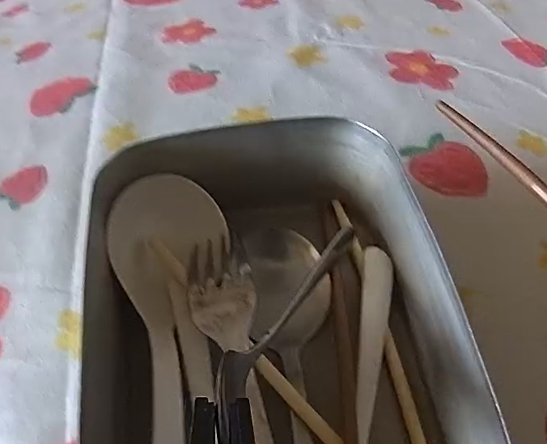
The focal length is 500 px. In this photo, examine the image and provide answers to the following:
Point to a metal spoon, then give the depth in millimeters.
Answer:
[290,306], 183 millimeters

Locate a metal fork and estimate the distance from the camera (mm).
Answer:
[222,298], 194 mm

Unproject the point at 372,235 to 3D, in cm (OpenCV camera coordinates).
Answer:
(4.6, 0.6, 22.8)

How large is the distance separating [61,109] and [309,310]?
238 millimetres

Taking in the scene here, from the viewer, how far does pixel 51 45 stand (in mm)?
398

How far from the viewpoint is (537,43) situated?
1.277 feet

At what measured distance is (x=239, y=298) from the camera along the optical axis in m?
0.192

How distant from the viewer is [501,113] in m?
0.310

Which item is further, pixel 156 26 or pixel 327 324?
pixel 156 26

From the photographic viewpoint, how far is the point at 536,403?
0.179 metres

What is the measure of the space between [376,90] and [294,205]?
0.128 m

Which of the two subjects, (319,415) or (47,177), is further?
(47,177)

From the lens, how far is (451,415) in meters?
0.160

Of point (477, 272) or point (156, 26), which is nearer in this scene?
point (477, 272)

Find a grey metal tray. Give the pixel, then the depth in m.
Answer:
(452,310), 0.152 m

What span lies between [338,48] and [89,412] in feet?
1.032

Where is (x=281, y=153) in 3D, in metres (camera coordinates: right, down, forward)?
(0.004, -0.031, 0.221)

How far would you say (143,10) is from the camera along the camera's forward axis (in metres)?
0.427

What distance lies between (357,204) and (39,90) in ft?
0.860

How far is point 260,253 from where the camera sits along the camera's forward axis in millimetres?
205
